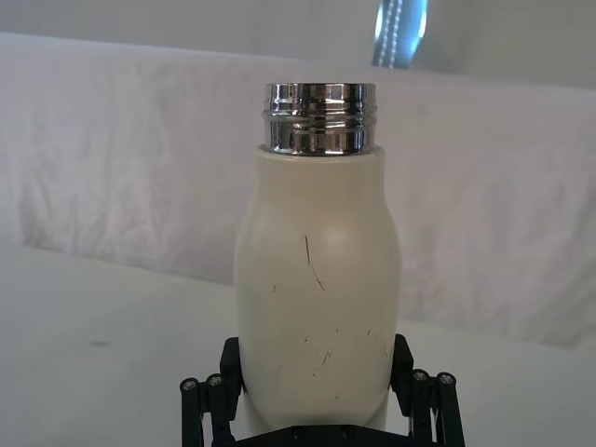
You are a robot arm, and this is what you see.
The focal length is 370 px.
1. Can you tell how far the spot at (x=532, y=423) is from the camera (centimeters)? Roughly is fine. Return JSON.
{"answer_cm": 34}
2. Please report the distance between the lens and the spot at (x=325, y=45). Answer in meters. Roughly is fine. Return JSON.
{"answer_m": 0.70}
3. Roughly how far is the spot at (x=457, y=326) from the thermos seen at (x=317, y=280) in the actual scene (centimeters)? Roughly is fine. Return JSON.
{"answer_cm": 50}
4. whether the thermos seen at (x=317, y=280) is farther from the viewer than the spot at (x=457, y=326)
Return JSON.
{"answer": false}
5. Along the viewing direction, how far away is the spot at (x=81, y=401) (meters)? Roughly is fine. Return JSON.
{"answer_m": 0.31}
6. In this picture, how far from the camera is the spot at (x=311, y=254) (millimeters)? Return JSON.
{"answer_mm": 122}
